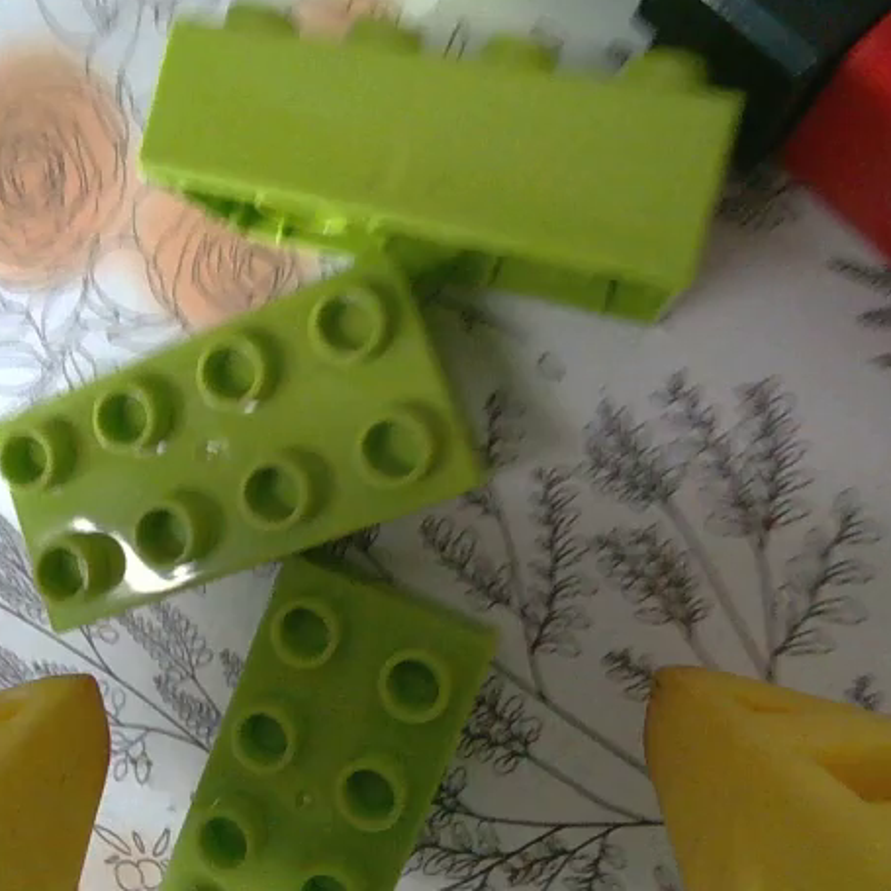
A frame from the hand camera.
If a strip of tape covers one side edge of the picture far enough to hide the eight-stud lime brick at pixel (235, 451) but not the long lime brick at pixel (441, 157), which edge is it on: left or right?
Left.
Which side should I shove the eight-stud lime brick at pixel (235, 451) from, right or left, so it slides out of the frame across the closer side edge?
Right.
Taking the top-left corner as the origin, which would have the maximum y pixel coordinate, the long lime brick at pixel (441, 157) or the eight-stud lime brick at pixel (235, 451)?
The eight-stud lime brick.
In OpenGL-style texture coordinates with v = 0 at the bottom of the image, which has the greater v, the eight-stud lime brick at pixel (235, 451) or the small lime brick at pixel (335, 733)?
The eight-stud lime brick.
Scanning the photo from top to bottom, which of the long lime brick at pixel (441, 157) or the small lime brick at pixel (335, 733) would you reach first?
The long lime brick.
